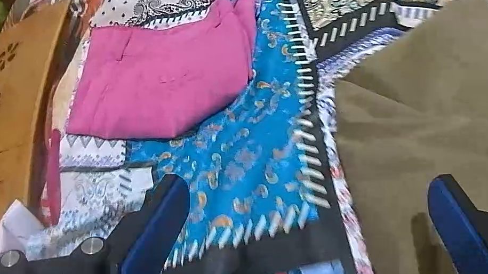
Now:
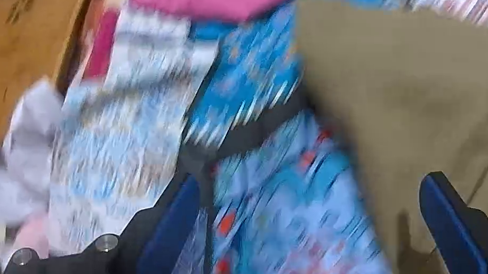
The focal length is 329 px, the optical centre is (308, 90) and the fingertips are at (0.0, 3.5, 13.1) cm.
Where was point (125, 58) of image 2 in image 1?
[71, 194]
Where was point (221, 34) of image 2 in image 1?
[154, 158]
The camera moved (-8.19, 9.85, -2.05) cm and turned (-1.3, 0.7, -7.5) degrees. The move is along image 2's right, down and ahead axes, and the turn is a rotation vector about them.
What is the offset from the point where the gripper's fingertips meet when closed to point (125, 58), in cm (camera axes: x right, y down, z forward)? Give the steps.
In image 1: (71, 194)
Lens distortion: too large to triangulate
Depth: about 28.4 cm
Right of the camera: about -17.9 cm
Down from the camera: about -3.1 cm
Offset = (right, down, depth) - fingertips = (-17.9, -3.1, 28.4) - (0.0, 3.5, 13.1) = (-17.9, -6.6, 15.3) cm
Would the fingertips close on that exact spot? no
